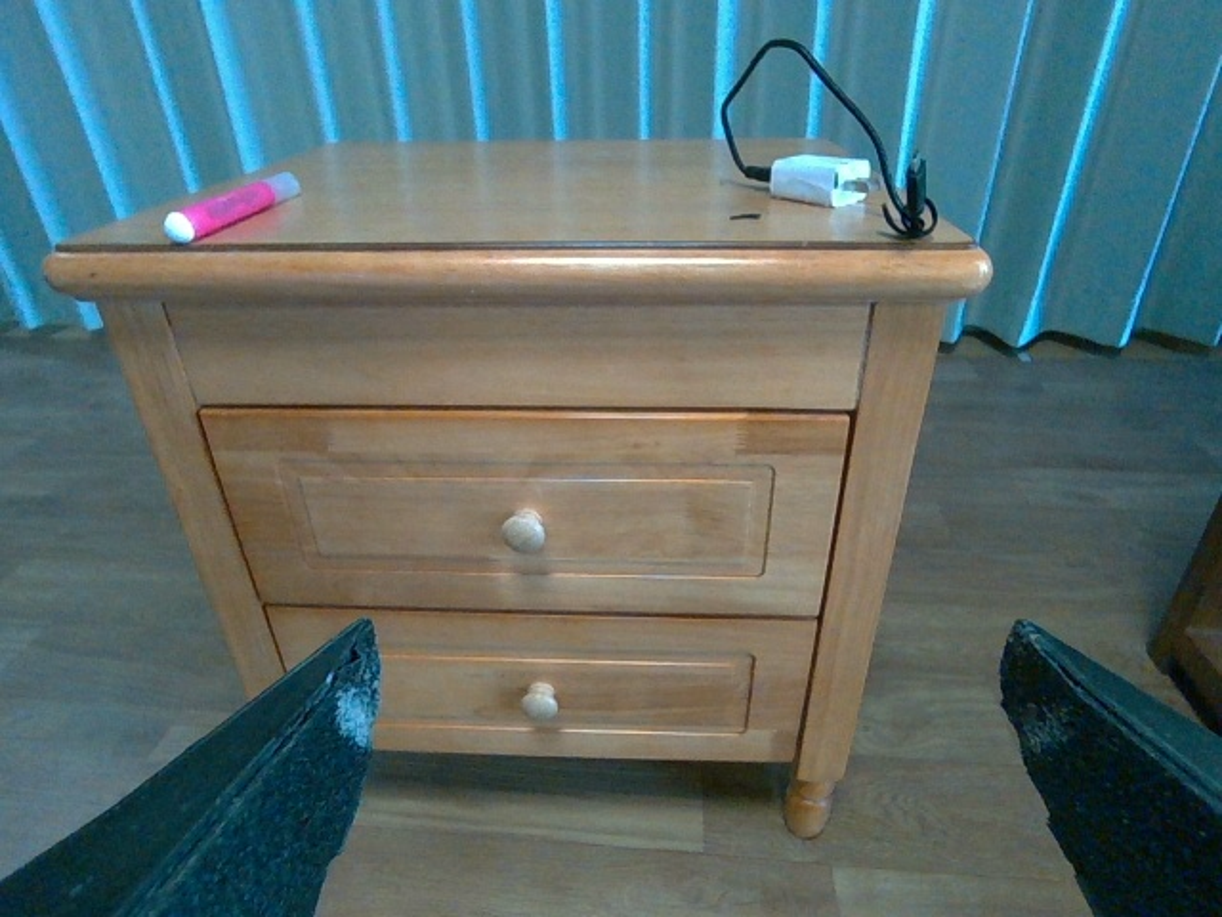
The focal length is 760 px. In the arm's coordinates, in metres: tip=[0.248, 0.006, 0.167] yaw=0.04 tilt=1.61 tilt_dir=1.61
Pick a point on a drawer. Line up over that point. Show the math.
Drawer: at (684, 514)
Spot straight below the gripper: below the picture
Error right in the picture ≈ 0.030 m
Error up in the picture ≈ 0.312 m
Picture right, in the arm's axes = (cos(yaw), sin(yaw)) = (cos(0.04), sin(0.04)) = (0.999, 0.040)
Picture up, in the arm's axes = (-sin(yaw), cos(yaw)) = (-0.040, 0.999)
Move = error right * picture right + error up * picture up = 0.030 * (0.999, 0.040) + 0.312 * (-0.040, 0.999) = (0.017, 0.313) m
Goal = tip + move = (0.248, 0.006) + (0.017, 0.313) = (0.265, 0.319) m
Distance to move = sqrt(0.017^2 + 0.313^2) = 0.313 m
Lined up before moving (within 0.02 m)? 0.313 >= 0.02, so no
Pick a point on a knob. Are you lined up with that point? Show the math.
Knob: at (524, 533)
Spot straight below the gripper: below the picture
Error right in the picture ≈ -0.066 m
Error up in the picture ≈ 0.300 m
Picture right, in the arm's axes = (cos(yaw), sin(yaw)) = (cos(0.04), sin(0.04)) = (0.999, 0.040)
Picture up, in the arm's axes = (-sin(yaw), cos(yaw)) = (-0.040, 0.999)
Move = error right * picture right + error up * picture up = -0.066 * (0.999, 0.040) + 0.300 * (-0.040, 0.999) = (-0.078, 0.297) m
Goal = tip + move = (0.248, 0.006) + (-0.078, 0.297) = (0.170, 0.303) m
Distance to move = sqrt((-0.078)^2 + 0.297^2) = 0.307 m
Lined up (within 0.02 m)? 0.307 >= 0.02, so no
